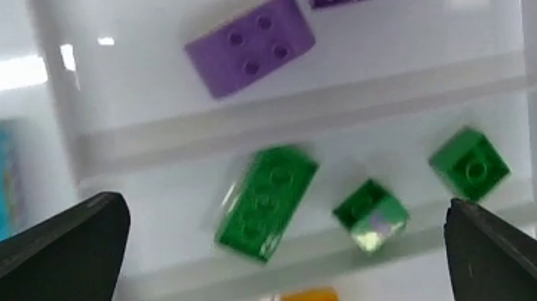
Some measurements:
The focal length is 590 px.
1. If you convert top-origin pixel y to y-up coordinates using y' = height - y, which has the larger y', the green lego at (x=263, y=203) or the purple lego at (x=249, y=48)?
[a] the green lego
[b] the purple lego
b
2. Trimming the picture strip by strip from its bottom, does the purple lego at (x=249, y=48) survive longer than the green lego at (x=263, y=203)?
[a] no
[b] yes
b
